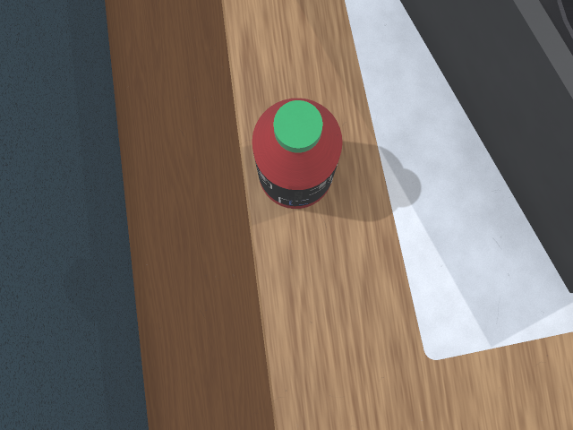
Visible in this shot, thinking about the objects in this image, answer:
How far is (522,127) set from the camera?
1.683 feet

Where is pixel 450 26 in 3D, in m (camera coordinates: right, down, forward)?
(0.122, -0.140, 0.543)

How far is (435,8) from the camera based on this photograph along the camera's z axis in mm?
553

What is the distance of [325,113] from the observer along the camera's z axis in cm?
48.6

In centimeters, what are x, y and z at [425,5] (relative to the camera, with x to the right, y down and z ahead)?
(10.8, -16.2, 56.9)

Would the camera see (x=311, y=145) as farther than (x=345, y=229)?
No

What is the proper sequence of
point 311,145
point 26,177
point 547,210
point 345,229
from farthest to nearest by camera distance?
1. point 26,177
2. point 345,229
3. point 547,210
4. point 311,145

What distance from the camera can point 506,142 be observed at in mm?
553

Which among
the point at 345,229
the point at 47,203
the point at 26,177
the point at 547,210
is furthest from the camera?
the point at 47,203

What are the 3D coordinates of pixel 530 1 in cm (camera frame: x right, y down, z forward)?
(14.5, -12.7, 43.7)

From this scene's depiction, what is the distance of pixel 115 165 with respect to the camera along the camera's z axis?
1.299m

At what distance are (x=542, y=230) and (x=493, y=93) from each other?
0.119m

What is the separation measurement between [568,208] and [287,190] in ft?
0.639

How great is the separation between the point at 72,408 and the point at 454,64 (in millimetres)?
601

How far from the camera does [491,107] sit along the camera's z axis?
547mm

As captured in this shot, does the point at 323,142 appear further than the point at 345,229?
No

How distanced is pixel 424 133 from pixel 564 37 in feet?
0.429

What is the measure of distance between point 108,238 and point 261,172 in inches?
28.45

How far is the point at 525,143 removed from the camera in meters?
0.521

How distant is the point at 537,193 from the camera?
1.786ft

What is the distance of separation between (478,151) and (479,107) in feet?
0.143

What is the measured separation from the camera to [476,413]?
57.0 centimetres

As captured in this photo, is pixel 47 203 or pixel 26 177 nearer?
pixel 26 177
